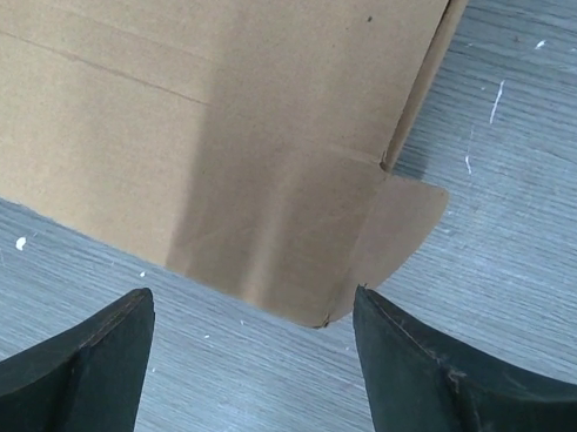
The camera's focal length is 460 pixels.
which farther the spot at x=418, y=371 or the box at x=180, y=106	The box at x=180, y=106.
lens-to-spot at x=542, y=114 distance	19.3 centimetres.
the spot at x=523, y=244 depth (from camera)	20.6 centimetres.
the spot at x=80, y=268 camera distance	25.5 centimetres.
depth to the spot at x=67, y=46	14.7 centimetres.
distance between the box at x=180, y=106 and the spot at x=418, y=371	10.3 centimetres.
